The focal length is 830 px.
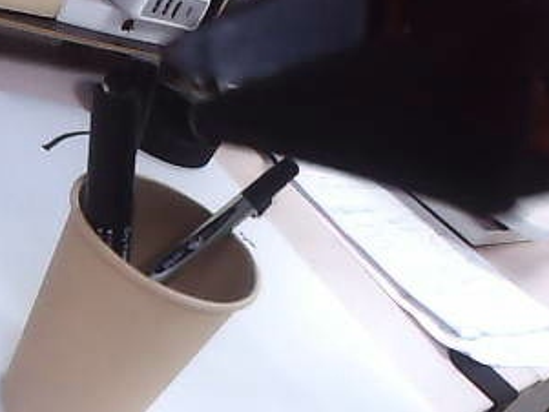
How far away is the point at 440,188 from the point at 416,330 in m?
0.385

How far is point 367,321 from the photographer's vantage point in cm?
55.9

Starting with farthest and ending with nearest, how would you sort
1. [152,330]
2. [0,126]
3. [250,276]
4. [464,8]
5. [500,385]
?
[500,385]
[0,126]
[250,276]
[152,330]
[464,8]

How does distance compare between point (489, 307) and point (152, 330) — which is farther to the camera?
point (489, 307)

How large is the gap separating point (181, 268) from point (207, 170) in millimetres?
310

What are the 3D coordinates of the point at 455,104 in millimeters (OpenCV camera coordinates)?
(46, -26, 225)

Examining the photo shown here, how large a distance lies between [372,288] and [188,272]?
12.27 inches

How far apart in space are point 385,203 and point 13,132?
40.3 cm

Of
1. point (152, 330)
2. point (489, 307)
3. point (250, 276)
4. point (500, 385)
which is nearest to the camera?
point (152, 330)

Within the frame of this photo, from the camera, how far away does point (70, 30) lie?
58.4 centimetres

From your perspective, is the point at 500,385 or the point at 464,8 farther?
the point at 500,385

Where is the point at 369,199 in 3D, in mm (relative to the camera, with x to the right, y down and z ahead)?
(87, -5, 783)

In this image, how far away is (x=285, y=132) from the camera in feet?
0.737

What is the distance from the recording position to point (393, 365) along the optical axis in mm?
528

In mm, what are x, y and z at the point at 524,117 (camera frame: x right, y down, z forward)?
(60, -21, 214)

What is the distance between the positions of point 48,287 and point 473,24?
0.161 meters

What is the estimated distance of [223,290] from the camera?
310mm

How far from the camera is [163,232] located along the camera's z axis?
0.319 metres

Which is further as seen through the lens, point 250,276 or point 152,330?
point 250,276

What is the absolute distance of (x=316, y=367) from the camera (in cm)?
47.0

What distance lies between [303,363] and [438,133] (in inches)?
10.33

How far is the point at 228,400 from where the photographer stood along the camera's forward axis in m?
0.394

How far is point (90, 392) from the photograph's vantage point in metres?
0.288
